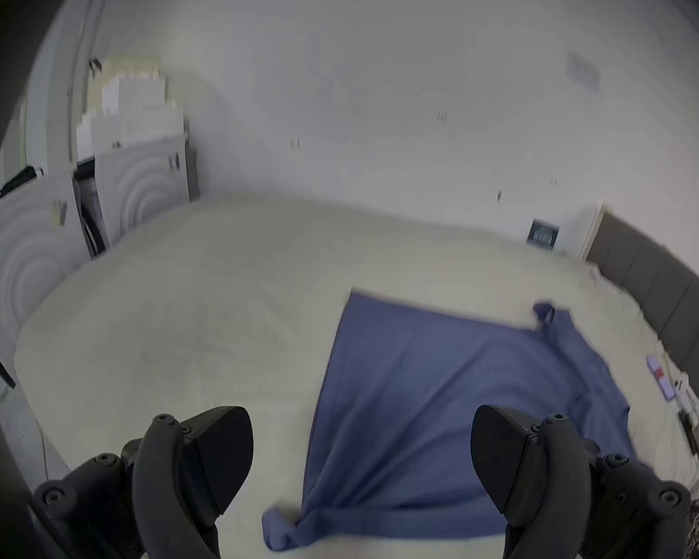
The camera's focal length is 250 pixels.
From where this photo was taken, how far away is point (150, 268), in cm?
Estimated at 53.3 centimeters.

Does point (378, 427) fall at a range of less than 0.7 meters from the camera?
yep

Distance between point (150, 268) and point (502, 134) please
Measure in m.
1.378 meters

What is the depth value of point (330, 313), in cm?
46.7 centimeters from the camera.

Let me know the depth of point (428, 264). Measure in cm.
Roughly 67.0 centimeters.

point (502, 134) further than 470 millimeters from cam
yep

